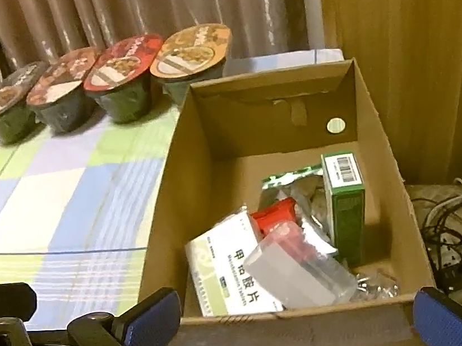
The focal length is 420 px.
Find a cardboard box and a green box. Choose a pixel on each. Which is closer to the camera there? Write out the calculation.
Cardboard box: at (245, 129), depth ≈ 55.4 cm
Green box: at (345, 190), depth ≈ 35.6 cm
Comparison: 35.6 < 55.4
Closer to the camera: green box
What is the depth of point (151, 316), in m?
0.100
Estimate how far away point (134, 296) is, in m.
0.446
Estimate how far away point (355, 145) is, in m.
0.576
